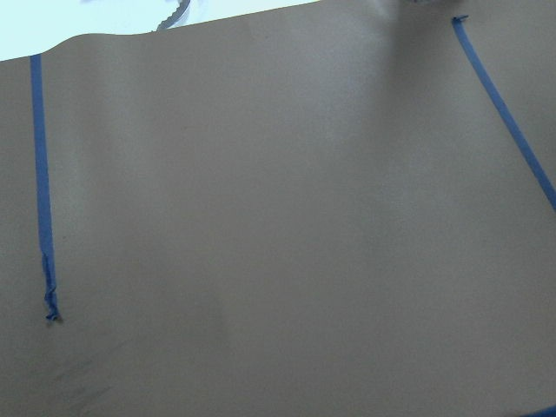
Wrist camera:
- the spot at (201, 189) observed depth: 34.3 centimetres
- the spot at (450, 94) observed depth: 38.2 centimetres
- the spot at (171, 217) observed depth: 33.3 centimetres
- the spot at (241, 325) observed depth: 30.2 centimetres
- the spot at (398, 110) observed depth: 37.4 centimetres
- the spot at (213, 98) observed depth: 37.7 centimetres
